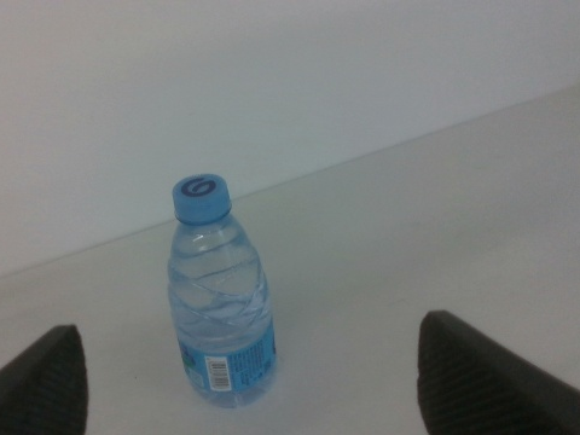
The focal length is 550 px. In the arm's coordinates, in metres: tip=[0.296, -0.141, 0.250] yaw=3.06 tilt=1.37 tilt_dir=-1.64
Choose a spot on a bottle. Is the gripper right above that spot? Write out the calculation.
Bottle: at (221, 302)
Going straight down, the gripper lands: below the image
Offset right in the image ≈ -0.022 m
Offset up in the image ≈ 0.158 m
Image right, in the arm's axes = (cos(yaw), sin(yaw)) = (cos(3.06), sin(3.06)) = (-0.997, 0.082)
Image up, in the arm's axes = (-sin(yaw), cos(yaw)) = (-0.082, -0.997)
Move = offset right · image right + offset up · image up = -0.022 · (-0.997, 0.082) + 0.158 · (-0.082, -0.997) = (0.009, -0.159) m
Goal = tip + move = (0.296, -0.141) + (0.009, -0.159) = (0.305, -0.300) m
Length of the move = √(0.009² + (-0.159)²) = 0.159 m
Lined up (within 0.02 m)? 0.159 ≥ 0.02, so no
